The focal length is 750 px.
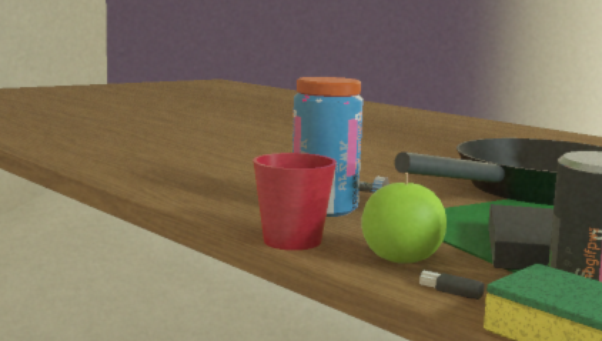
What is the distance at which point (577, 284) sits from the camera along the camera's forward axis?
516 millimetres

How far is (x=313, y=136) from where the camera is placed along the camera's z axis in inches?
30.66

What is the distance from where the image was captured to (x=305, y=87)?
778 millimetres

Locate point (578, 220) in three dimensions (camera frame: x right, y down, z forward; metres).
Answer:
(0.207, 0.037, 0.546)

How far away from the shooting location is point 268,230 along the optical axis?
69.1 centimetres

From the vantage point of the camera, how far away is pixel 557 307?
47.6 centimetres

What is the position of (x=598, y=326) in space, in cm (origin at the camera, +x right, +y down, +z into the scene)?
(18.5, 9.7, 45.5)

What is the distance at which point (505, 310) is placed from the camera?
50.4 centimetres

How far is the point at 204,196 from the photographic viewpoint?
2.873 ft

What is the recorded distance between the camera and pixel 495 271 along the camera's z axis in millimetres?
640

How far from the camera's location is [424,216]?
24.61 inches
